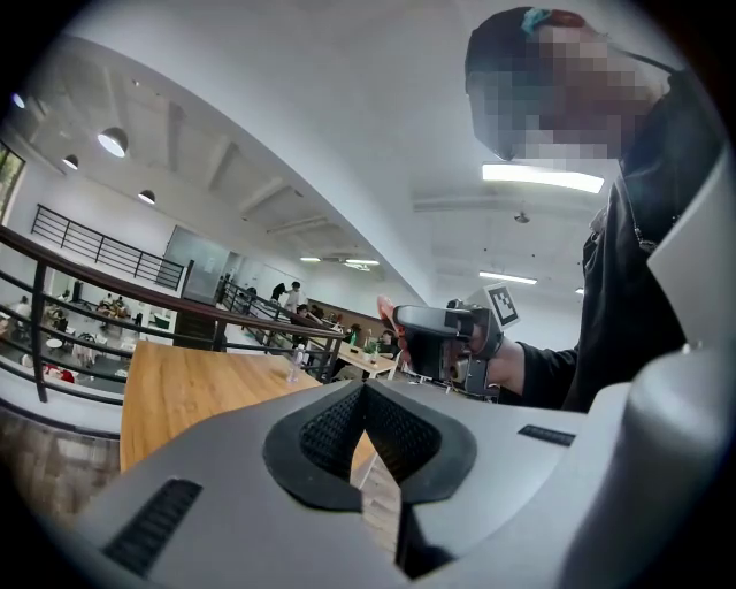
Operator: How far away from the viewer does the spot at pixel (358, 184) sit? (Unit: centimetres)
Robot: 153.3 cm
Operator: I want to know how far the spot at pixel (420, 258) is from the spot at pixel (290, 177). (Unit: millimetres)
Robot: 2649 mm
